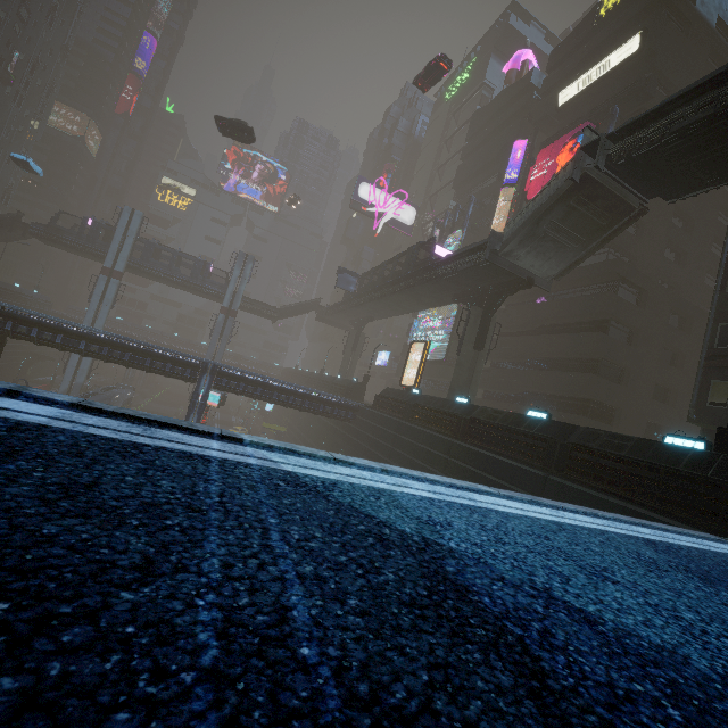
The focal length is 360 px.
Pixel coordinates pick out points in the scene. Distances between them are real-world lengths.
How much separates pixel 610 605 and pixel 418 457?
2017 cm

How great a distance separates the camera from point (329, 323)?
59.9 metres

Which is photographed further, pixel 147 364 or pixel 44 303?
pixel 44 303

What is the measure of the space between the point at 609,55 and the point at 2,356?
79.1 meters

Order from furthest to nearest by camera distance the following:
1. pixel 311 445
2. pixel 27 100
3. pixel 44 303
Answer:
pixel 27 100 > pixel 44 303 > pixel 311 445

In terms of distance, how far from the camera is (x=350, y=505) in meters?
2.64

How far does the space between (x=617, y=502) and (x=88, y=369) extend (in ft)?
174

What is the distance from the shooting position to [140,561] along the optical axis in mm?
1307

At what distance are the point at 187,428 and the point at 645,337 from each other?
108ft

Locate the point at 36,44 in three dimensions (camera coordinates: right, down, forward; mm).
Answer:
(-53148, -51854, 59156)

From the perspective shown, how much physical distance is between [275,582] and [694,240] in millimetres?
43069

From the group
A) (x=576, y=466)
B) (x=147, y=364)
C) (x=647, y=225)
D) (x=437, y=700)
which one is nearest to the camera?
(x=437, y=700)

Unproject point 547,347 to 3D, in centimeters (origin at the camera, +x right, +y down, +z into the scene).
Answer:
(1463, -131, 2898)

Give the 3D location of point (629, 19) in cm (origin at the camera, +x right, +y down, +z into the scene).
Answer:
(2291, -2967, 3139)

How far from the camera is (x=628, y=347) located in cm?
2642

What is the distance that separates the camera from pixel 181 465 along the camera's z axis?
8.02 feet

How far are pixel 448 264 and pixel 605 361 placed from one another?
43.6ft

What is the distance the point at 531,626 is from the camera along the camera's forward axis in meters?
1.65

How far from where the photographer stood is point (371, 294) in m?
40.5

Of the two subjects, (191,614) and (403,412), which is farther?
(403,412)

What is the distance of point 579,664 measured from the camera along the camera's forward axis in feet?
4.76

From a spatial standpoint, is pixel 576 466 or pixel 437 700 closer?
pixel 437 700

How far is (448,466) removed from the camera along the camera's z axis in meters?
19.0
